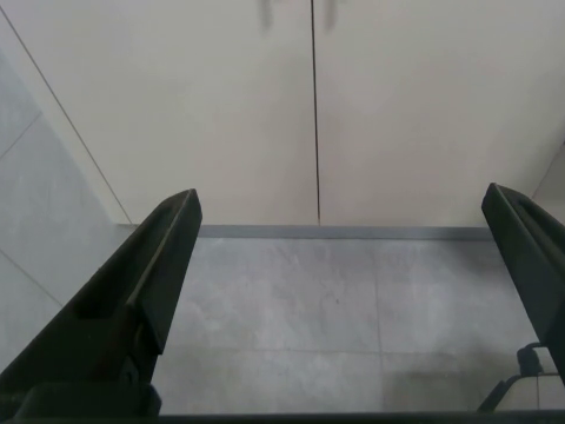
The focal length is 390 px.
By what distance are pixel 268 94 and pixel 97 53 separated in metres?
0.234

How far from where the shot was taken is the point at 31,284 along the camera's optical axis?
0.614 metres

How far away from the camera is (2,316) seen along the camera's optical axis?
22.43 inches

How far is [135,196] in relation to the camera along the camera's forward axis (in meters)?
0.746

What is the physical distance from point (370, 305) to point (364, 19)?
1.690 ft

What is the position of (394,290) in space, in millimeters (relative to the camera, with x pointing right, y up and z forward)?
(231, -160, 773)

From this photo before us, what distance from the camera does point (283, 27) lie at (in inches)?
19.35

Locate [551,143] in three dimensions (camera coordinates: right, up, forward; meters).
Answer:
(0.436, 0.112, 0.588)

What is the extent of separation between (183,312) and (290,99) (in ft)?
1.518

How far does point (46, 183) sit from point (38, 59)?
0.186m

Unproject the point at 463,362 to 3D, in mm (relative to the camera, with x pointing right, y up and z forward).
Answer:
(325, -270, 663)

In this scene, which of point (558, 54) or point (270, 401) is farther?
point (270, 401)

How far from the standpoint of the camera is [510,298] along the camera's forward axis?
0.739 meters

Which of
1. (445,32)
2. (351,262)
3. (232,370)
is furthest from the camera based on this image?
(351,262)

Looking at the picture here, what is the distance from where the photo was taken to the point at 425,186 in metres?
0.680

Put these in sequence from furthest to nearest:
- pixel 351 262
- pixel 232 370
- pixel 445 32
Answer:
pixel 351 262
pixel 232 370
pixel 445 32

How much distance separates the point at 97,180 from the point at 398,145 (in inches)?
20.95

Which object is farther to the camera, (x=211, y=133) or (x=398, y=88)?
(x=211, y=133)

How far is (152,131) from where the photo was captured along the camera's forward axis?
62.9 centimetres

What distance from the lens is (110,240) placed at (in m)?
0.792

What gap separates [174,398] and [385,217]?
1.640ft

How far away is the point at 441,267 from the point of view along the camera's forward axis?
2.622ft

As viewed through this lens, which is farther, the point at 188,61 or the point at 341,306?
the point at 341,306
